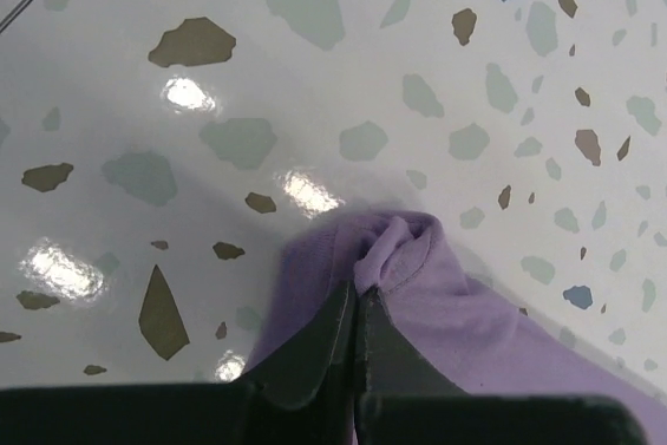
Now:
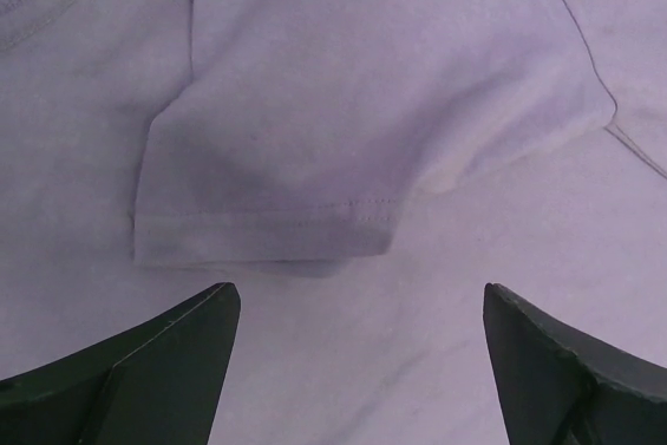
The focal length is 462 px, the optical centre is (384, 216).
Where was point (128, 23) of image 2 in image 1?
out of view
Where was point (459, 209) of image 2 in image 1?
out of view
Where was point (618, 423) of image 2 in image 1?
on the gripper
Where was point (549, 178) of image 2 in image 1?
out of view
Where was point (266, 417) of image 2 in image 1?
out of view
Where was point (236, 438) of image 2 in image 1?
out of view
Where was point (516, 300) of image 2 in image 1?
on the gripper
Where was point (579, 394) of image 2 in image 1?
on the gripper
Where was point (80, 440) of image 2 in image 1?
on the gripper
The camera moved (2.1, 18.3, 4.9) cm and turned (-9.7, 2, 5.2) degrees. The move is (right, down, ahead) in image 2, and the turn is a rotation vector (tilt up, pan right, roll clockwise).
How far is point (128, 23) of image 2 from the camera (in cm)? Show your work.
Match in image 1: out of view, so can't triangulate
Depth: about 14.7 cm
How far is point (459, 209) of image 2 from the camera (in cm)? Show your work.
Match in image 1: out of view, so can't triangulate
Depth: about 22.1 cm
